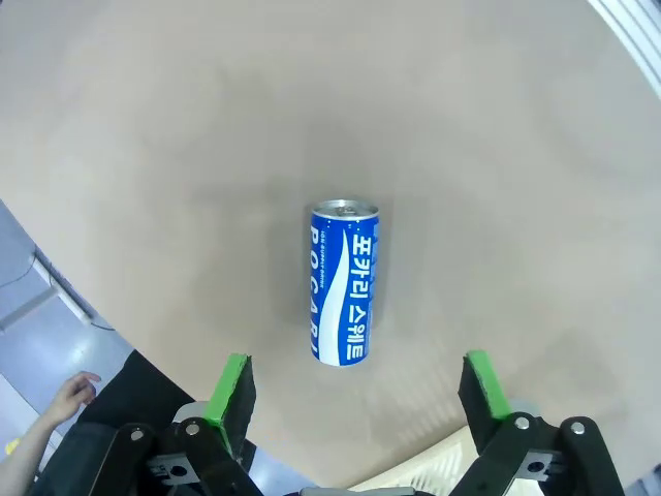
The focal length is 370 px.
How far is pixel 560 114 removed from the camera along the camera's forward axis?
0.25m

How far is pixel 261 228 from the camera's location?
32.8 centimetres

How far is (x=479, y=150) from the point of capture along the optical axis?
0.890ft

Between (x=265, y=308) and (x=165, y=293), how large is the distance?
116 mm

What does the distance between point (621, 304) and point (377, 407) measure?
28.1 centimetres

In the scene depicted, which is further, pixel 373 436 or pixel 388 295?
pixel 373 436

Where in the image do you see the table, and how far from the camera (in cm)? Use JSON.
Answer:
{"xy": [206, 155], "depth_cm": 31.1}

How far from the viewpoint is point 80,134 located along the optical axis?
0.33m

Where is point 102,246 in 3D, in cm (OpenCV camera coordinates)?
(-25.6, -0.9, 37.1)

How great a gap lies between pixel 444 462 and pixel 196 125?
42.4 centimetres

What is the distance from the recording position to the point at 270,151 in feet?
0.99

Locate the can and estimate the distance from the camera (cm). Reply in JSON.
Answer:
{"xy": [346, 296], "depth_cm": 27.8}

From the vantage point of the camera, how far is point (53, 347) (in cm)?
180.6

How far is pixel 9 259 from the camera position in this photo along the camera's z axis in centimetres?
160.3

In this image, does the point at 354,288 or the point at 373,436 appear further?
the point at 373,436

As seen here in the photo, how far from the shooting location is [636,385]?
1.044 feet

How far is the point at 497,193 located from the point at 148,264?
344mm

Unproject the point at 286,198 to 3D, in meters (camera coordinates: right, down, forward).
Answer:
(-0.036, -0.047, 0.314)

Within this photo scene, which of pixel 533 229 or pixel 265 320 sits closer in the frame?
pixel 533 229
